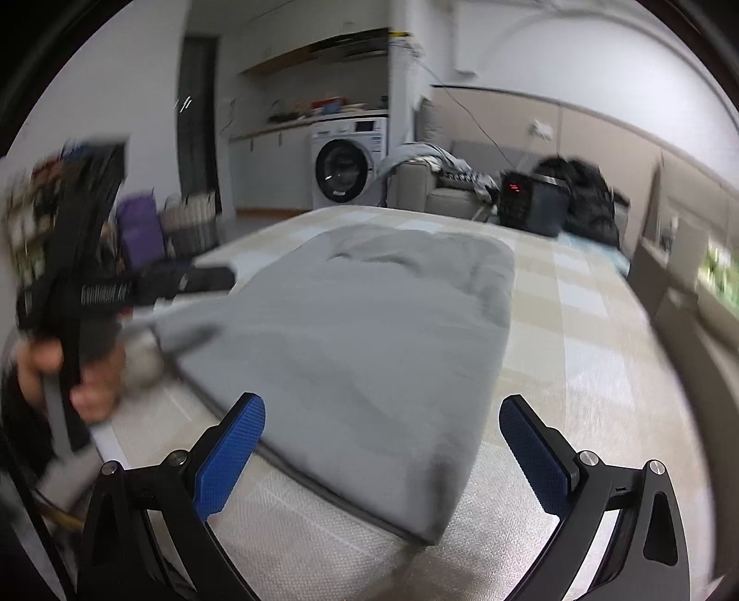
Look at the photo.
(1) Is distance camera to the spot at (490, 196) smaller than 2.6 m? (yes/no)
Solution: yes
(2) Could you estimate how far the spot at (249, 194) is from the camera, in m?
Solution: 2.455 m
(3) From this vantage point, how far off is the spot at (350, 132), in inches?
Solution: 66.3 in
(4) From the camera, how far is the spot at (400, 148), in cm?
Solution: 148.1 cm
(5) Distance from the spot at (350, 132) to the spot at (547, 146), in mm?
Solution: 1469 mm
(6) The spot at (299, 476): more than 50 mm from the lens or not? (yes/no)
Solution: yes
